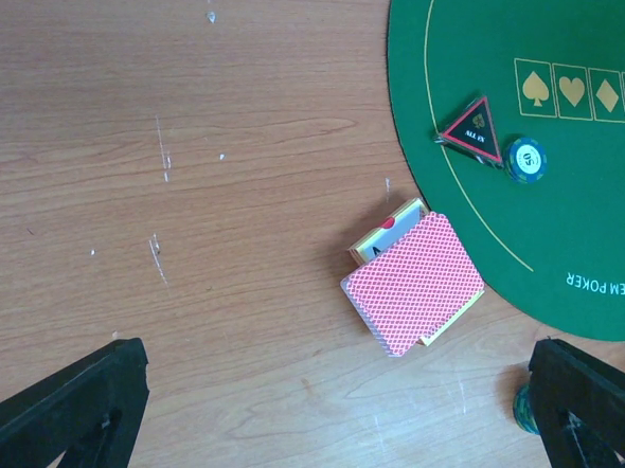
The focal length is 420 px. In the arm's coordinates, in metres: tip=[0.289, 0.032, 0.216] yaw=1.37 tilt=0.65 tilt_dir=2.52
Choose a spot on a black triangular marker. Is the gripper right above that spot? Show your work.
Black triangular marker: at (471, 131)
Spot straight below the gripper: (250, 307)
Gap right in the image: about 0.177 m
Gap up in the image: about 0.142 m
Image right, in the arm's axes = (cos(yaw), sin(yaw)) = (cos(1.37), sin(1.37)) = (0.199, 0.980)
Image up, in the arm's axes = (-sin(yaw), cos(yaw)) = (-0.980, 0.199)
Move = gap right * image right + gap up * image up = 0.177 * (0.199, 0.980) + 0.142 * (-0.980, 0.199) = (-0.104, 0.202) m
New position = tip + move = (0.289, 0.032) + (-0.104, 0.202) = (0.185, 0.234) m
Distance to move = sqrt((-0.104)^2 + 0.202^2) = 0.227 m
Lined up (within 0.02 m)? 0.227 >= 0.02, so no
